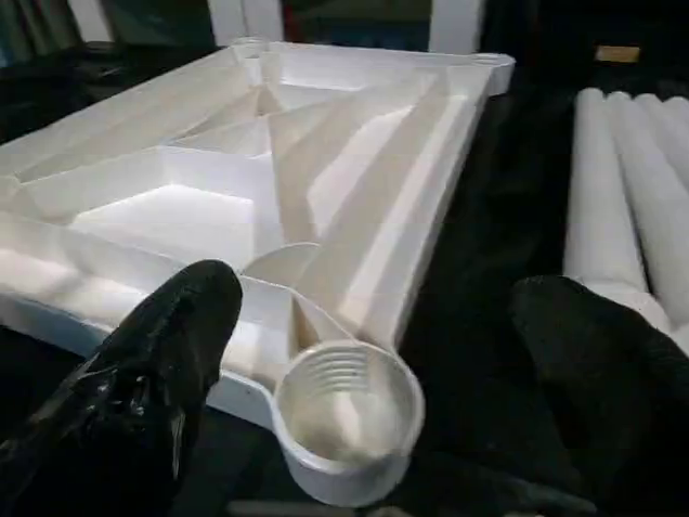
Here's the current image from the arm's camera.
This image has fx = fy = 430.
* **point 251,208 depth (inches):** 13.7
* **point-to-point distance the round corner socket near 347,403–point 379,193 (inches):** 6.8
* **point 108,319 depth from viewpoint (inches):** 9.4
